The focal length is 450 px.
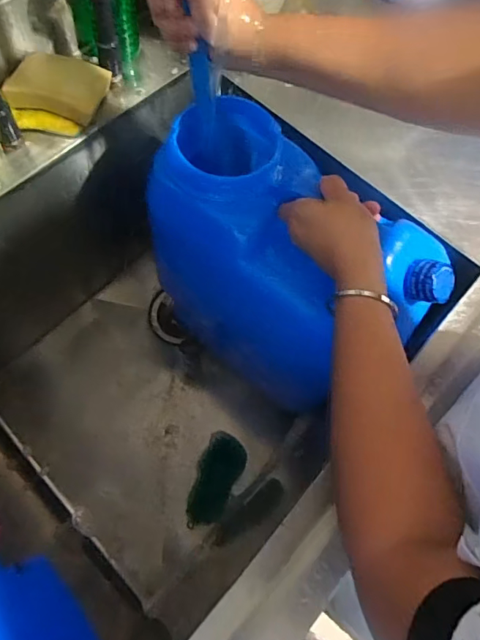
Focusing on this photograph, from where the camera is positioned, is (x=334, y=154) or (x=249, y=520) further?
(x=249, y=520)

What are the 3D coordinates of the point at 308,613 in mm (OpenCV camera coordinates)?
(50, 219, 368)

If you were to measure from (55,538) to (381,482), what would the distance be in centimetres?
54.1

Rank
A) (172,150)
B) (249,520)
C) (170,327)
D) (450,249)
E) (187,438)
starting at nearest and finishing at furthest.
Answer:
(172,150), (450,249), (249,520), (187,438), (170,327)

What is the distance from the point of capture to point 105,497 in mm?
706

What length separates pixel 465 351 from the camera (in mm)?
455

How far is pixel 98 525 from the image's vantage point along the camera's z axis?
69.1cm

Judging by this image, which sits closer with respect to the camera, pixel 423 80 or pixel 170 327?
pixel 423 80

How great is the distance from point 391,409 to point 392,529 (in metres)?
0.076

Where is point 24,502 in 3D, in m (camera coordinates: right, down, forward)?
(-0.317, 0.264, 0.666)

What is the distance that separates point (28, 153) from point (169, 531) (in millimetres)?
569

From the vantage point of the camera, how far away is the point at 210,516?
2.306 ft

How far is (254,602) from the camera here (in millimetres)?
368

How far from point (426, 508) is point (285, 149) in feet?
1.200

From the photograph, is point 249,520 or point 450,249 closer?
point 450,249

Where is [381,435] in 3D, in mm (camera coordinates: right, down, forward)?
(92, 75, 315)

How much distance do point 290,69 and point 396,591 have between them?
14.19 inches

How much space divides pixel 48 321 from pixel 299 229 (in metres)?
0.577

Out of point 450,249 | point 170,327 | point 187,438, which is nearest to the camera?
point 450,249

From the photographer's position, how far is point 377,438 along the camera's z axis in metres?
0.314

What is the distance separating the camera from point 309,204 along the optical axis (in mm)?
407

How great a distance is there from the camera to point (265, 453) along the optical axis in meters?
0.769

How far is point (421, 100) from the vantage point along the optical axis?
33.8cm
